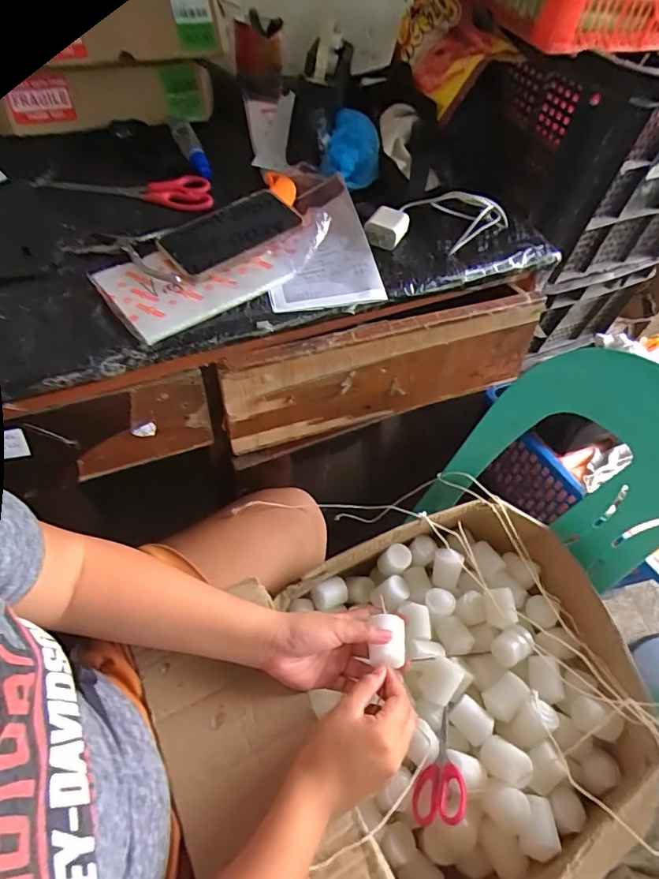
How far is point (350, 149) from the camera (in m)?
0.61
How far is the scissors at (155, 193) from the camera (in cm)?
61.3
